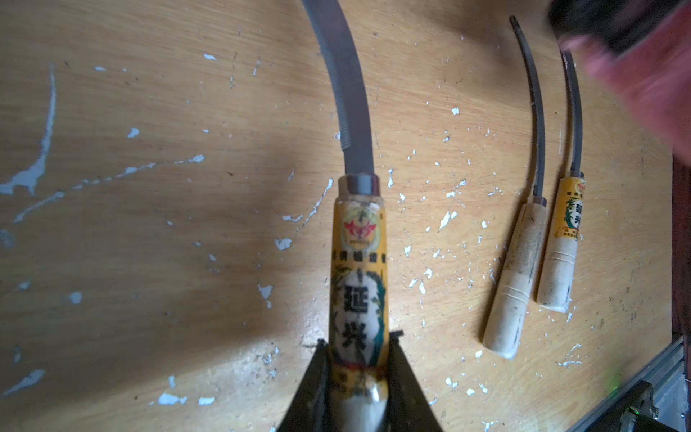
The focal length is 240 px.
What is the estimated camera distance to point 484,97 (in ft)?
0.68

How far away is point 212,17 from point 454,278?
21.6cm

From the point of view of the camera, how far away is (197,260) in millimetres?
118

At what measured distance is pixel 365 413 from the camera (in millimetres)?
65

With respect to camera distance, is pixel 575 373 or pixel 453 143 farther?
pixel 575 373

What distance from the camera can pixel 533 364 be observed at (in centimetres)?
24.6

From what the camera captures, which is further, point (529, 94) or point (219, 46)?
point (529, 94)

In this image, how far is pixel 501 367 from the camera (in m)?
0.22

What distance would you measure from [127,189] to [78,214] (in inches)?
0.72

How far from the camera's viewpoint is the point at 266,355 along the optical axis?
13.2 cm

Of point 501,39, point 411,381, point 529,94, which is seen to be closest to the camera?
point 411,381

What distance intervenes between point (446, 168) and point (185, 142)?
6.67 inches

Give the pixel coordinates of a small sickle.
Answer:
(358, 262)

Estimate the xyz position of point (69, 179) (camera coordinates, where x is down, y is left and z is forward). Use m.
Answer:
(-0.015, 0.116, 0.098)

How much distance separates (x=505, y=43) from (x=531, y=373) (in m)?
0.30

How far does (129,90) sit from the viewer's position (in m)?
0.11

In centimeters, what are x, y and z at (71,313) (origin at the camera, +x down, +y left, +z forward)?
(3.6, 11.6, 9.9)

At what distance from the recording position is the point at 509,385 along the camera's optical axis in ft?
0.75
